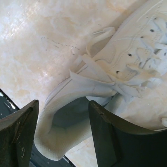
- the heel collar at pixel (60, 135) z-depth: 17.3 centimetres
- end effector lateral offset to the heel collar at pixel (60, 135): left by 0.5 centimetres
